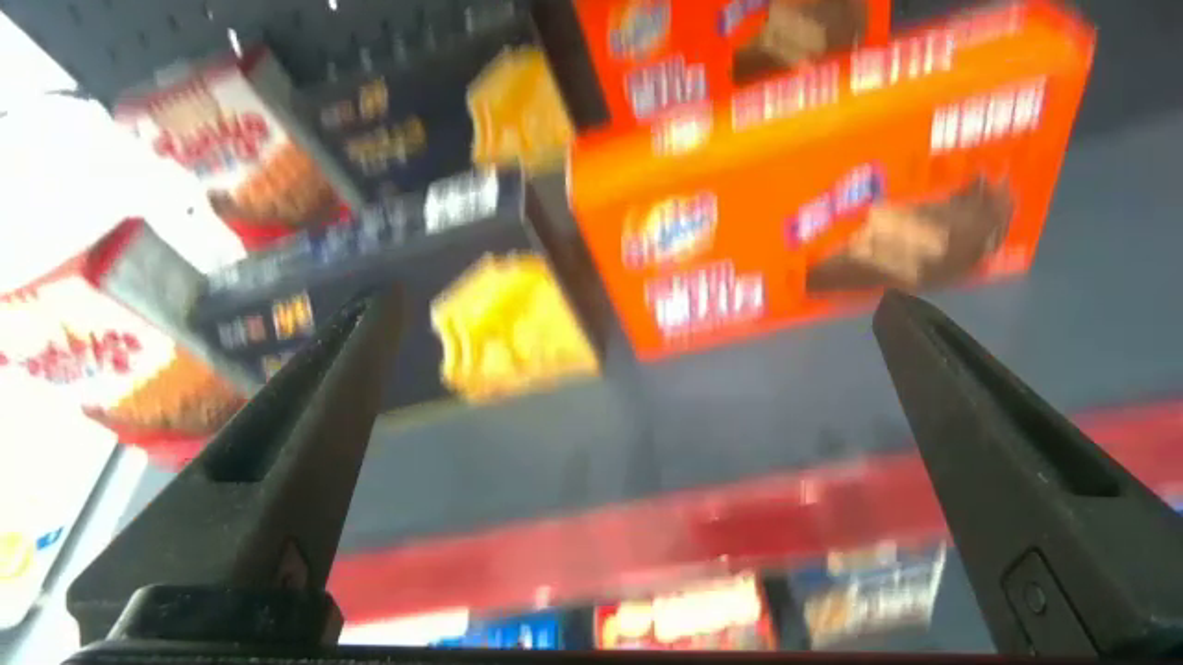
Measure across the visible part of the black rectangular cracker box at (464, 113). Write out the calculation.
Physical size ≈ 15.8 cm
Edge pixels: (336, 157), (553, 83)
Size in pixels = √((553 − 336)² + (157 − 83)²) = 229 px
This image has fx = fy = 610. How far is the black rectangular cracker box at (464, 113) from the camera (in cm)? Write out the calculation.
Distance from the camera = focal length × physical size / size in pixels = 610 × 15.8 / 229 = 42.1 cm
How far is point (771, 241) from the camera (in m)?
0.24
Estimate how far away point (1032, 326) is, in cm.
24.5
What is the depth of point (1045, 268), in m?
0.26
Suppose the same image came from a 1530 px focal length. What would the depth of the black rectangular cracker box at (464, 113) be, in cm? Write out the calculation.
Distance from the camera = focal length × physical size / size in pixels = 1530 × 15.8 / 229 = 105.6 cm
